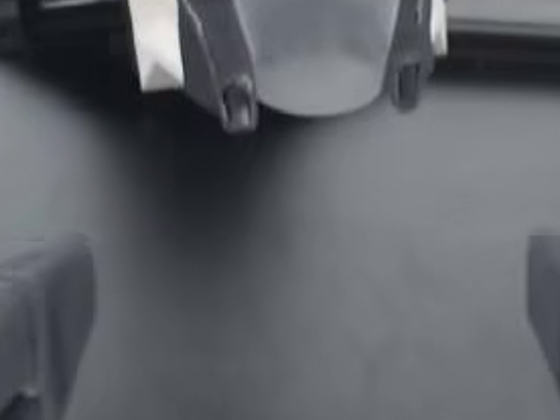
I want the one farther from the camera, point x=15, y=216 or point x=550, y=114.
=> Point x=550, y=114 is further away.
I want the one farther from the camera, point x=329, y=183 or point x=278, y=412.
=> Point x=329, y=183 is further away.
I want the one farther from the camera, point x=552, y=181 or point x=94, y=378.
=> Point x=552, y=181 is further away.
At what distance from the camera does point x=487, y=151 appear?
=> Depth: 573 mm.
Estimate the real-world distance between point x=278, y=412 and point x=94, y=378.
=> Somewhere around 62 mm.
